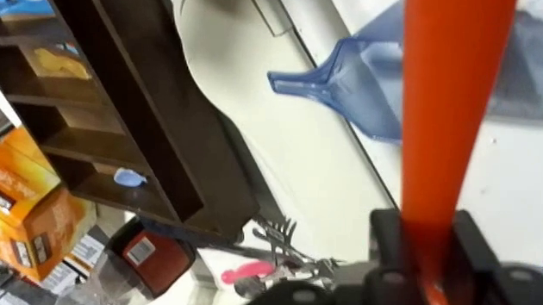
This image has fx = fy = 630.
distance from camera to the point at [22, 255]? 35.2 in.
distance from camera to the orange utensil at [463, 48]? 4.1 in.
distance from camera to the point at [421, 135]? 4.9 in.
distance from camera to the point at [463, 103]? 4.5 in.
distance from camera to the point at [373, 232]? 6.4 in.
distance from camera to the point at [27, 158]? 33.8 in.
